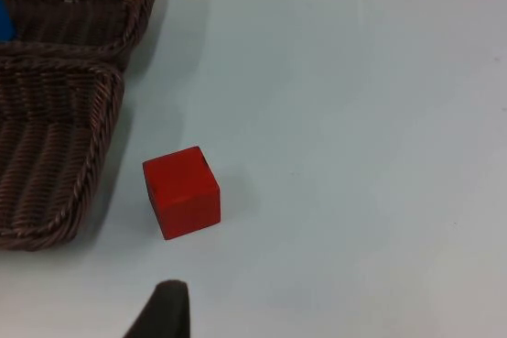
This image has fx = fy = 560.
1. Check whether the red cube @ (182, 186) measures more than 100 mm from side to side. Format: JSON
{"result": false}
